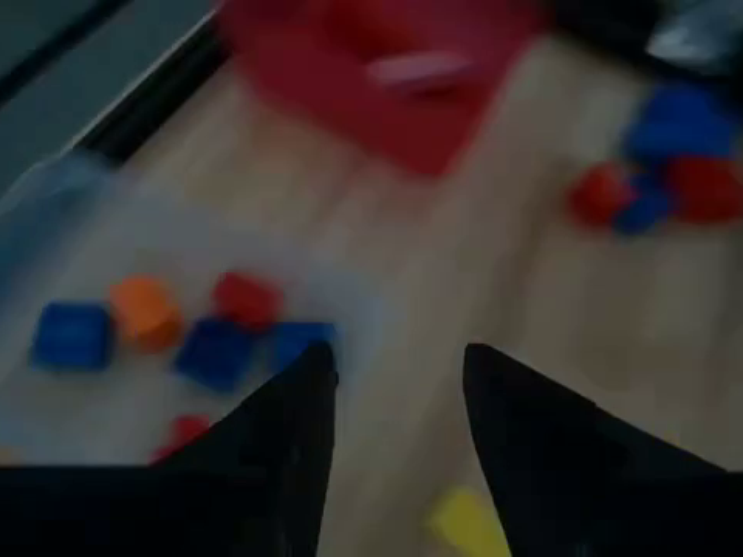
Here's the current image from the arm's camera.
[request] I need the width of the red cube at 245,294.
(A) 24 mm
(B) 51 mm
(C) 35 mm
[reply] (A)
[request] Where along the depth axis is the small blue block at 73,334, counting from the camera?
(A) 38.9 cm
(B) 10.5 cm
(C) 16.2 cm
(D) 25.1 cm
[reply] (D)
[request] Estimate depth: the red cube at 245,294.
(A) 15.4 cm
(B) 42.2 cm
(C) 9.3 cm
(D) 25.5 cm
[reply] (D)
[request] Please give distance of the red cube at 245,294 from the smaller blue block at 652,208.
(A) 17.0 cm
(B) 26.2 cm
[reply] (B)
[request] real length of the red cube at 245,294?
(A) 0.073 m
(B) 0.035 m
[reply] (B)
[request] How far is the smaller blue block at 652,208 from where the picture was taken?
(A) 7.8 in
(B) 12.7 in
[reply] (B)
